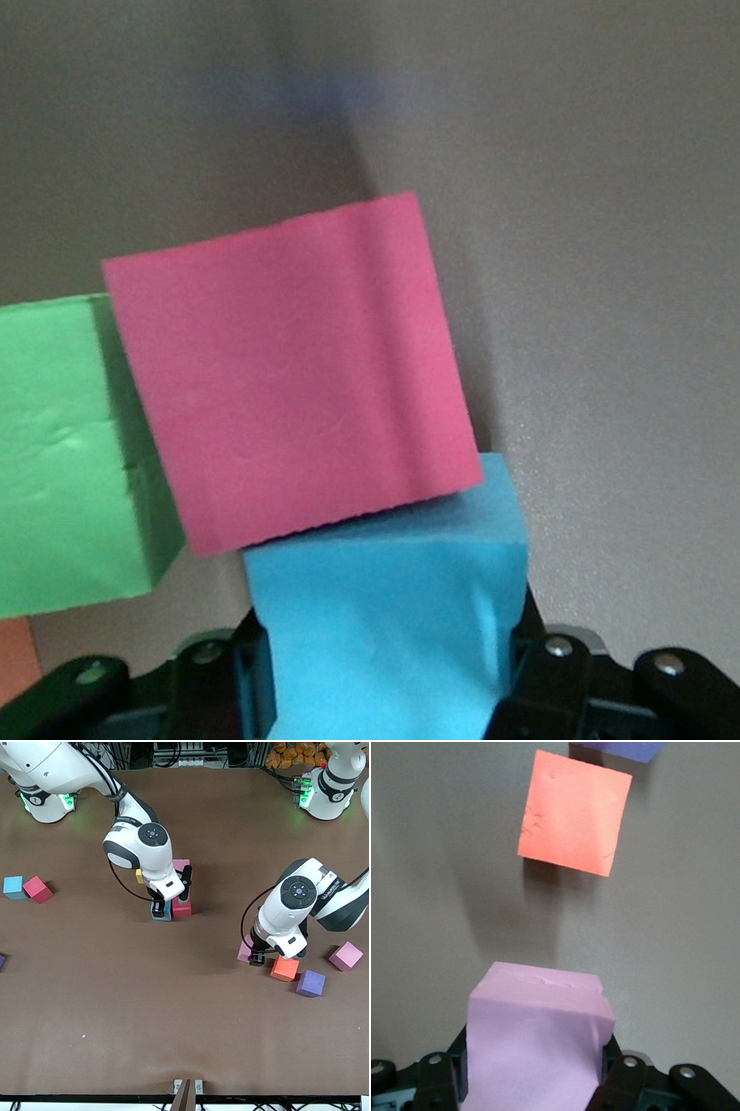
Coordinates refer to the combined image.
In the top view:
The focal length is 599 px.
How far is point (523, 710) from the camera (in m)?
0.089
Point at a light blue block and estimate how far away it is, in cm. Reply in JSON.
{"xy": [392, 619], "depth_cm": 11.9}
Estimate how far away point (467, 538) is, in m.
0.117
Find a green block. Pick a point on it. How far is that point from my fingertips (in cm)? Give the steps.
Where the fingertips would meet: pixel (400, 589), depth ~ 16.4 cm
Green block: pixel (36, 465), depth ~ 10.4 cm
Forward = object depth - fingertip depth = 10.4 - 16.4 = -6.0 cm
Right of the fingertips ~ -6.1 cm
Down from the fingertips ~ -4.3 cm
Total distance = sqrt(forward**2 + right**2 + down**2) = sqrt((-6.0)**2 + (-6.1)**2 + (-4.3)**2) = 9.6 cm
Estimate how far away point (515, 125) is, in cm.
17.0
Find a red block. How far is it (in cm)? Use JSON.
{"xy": [290, 393], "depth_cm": 10.7}
